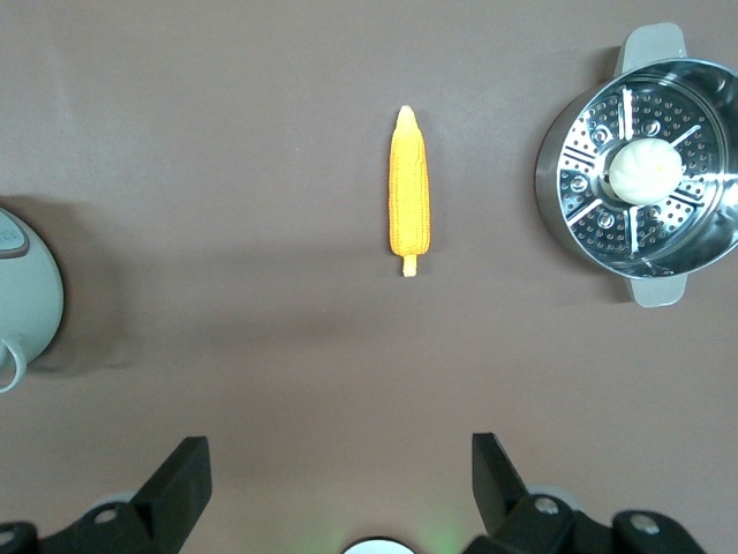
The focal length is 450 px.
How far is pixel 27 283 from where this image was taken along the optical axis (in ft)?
1.806

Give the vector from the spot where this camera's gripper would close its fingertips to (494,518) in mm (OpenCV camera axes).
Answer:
(45, 7, -40)

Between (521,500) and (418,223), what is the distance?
1.479 ft

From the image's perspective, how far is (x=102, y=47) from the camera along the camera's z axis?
1.820 ft

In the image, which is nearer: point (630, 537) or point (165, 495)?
point (630, 537)

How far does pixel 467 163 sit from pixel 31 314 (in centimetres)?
58.6

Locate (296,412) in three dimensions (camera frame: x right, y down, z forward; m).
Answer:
(-0.110, 0.196, 0.655)

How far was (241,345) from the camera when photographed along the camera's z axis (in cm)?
63.5

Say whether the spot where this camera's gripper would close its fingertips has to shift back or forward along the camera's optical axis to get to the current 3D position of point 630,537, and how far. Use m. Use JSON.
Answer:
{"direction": "back", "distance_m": 0.072}

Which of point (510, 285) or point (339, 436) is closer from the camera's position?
point (510, 285)

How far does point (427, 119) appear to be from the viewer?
1.832ft

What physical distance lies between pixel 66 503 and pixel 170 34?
2.369ft

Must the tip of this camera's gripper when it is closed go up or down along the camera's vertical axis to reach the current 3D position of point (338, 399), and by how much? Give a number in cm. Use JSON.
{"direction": "down", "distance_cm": 11.6}

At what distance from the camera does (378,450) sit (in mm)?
663

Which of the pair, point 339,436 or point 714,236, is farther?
point 339,436

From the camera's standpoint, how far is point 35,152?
23.12 inches

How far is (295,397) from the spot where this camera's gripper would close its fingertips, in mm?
509

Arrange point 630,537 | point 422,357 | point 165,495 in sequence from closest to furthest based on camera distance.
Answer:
1. point 630,537
2. point 165,495
3. point 422,357

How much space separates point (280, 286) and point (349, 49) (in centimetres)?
31.6

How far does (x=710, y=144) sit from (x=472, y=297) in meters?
0.345

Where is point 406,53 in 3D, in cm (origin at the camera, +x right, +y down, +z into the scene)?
(4.3, -27.5, 54.3)

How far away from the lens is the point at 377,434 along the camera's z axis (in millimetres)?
657

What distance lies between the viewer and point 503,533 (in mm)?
95

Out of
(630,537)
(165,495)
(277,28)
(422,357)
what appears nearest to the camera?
(630,537)

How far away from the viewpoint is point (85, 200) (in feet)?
1.963

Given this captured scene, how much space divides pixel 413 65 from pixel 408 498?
61.2cm

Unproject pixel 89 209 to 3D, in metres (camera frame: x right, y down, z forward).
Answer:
(-0.383, -0.094, 0.601)
